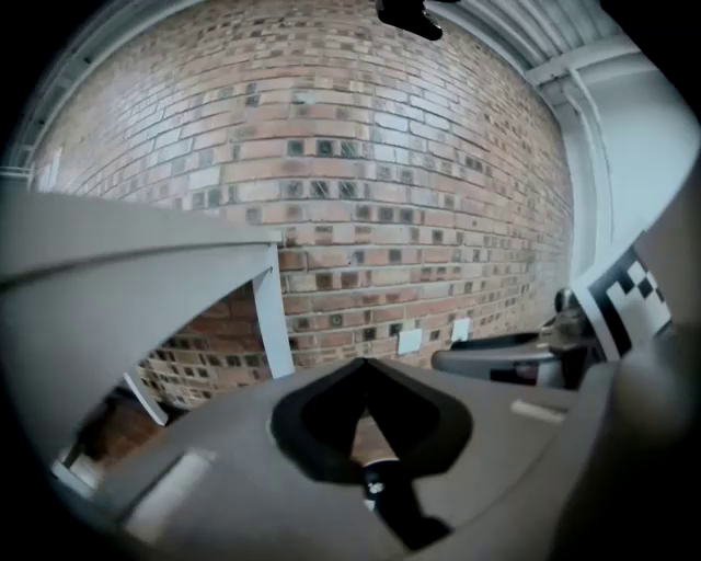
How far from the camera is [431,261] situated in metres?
0.49

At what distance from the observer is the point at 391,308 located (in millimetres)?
493

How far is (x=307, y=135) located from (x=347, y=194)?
7.67 inches

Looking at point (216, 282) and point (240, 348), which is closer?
point (216, 282)

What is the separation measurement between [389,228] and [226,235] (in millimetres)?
392

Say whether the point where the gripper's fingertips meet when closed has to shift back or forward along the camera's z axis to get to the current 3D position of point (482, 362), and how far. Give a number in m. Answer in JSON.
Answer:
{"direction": "back", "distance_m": 0.024}

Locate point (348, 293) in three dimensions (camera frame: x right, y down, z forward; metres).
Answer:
(-0.018, 0.041, 0.452)

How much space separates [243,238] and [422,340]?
0.59 m

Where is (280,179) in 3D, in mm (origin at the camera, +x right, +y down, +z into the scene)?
(-185, -246, 353)

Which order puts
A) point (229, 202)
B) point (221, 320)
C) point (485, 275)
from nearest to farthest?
point (229, 202) < point (221, 320) < point (485, 275)

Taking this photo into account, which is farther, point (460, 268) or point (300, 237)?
point (460, 268)

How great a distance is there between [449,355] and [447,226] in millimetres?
493

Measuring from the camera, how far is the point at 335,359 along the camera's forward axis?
486 mm

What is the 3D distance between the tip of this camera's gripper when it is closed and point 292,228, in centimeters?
36.6

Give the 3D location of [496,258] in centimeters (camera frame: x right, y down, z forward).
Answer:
(59.1, -8.5, 56.8)

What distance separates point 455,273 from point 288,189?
57.3 cm

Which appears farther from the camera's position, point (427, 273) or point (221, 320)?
point (427, 273)

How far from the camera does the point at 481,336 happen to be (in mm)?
636

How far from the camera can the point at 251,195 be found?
0.34 meters

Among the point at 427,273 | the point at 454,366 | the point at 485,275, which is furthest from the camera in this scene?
the point at 485,275

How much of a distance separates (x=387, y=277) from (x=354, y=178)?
287 mm

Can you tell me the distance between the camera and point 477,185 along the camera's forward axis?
1.578 feet

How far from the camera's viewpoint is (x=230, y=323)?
0.39m

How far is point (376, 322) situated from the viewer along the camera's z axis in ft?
1.61

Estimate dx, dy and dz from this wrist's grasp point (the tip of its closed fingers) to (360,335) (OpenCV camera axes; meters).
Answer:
(0.008, 0.123, 0.378)

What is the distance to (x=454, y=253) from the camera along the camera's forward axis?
1.667 ft

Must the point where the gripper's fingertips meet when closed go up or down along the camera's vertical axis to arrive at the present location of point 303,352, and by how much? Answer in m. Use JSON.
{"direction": "down", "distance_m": 0.168}
